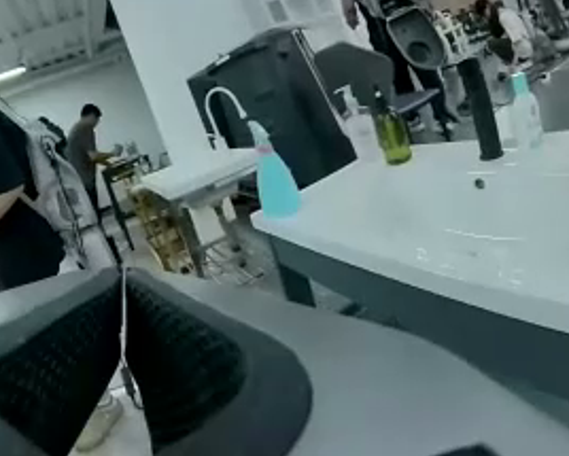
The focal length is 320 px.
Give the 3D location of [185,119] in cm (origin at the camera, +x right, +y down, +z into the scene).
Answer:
(-60.0, -68.0, 194.0)

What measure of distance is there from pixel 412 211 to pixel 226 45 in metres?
2.785

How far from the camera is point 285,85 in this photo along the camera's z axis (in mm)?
1721

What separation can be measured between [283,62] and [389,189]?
1.349 metres

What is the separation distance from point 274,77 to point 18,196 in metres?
1.463

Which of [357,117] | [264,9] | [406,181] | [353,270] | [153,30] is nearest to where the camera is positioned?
[353,270]

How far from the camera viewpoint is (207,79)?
74.96 inches

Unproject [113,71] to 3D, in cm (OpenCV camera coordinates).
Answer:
(-235.8, -223.2, 381.8)

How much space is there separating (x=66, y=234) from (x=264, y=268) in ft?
3.253

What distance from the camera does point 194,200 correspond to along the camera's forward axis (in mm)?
1368

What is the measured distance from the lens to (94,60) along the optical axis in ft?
12.232

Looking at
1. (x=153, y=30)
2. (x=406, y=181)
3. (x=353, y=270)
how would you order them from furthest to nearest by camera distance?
(x=153, y=30) → (x=406, y=181) → (x=353, y=270)

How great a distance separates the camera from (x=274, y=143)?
188.8 centimetres

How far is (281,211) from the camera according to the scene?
692 millimetres

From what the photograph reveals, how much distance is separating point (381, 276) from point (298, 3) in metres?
3.281

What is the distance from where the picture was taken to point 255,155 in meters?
1.406

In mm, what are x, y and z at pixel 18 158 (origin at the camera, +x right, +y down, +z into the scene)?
(-707, -150, 660)

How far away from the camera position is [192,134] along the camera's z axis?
1.981 m

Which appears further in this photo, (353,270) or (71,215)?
(71,215)

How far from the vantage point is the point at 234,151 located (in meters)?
1.560

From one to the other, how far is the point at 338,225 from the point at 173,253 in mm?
1884

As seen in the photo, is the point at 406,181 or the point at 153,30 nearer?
the point at 406,181

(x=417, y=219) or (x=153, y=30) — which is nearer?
(x=417, y=219)
